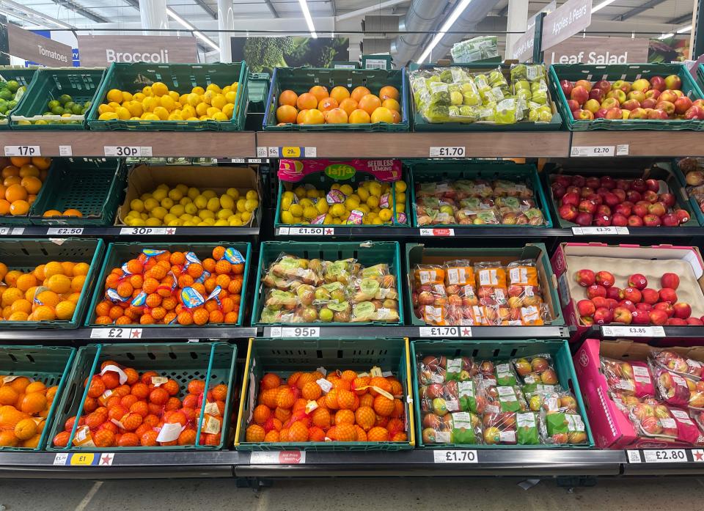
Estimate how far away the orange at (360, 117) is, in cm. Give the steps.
Endpoints: (348, 117), (370, 117)
Actual size ≈ 11.1 cm
Size in pixels = 370 − 348 = 22 px
Focal length ≈ 390 px
Distance = focal length × actual size ÷ size in pixels = 390 × 11.1 ÷ 22 = 196.8 cm
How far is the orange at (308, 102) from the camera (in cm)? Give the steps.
Endpoints: (296, 102), (317, 101)
Actual size ≈ 11.8 cm
Size in pixels = √((317 − 296)² + (102 − 101)²) = 21 px
Distance = focal length × actual size ÷ size in pixels = 390 × 11.8 ÷ 21 = 219.1 cm
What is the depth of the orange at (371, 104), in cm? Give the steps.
Endpoints: (363, 95), (379, 106)
Actual size ≈ 10.4 cm
Size in pixels = √((379 − 363)² + (106 − 95)²) = 19 px
Distance = focal length × actual size ÷ size in pixels = 390 × 10.4 ÷ 19 = 213.5 cm
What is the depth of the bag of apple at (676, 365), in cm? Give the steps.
Endpoints: (650, 355), (703, 374)
Actual size ≈ 28.1 cm
Size in pixels = √((703 − 650)² + (374 − 355)²) = 56 px
Distance = focal length × actual size ÷ size in pixels = 390 × 28.1 ÷ 56 = 195.7 cm
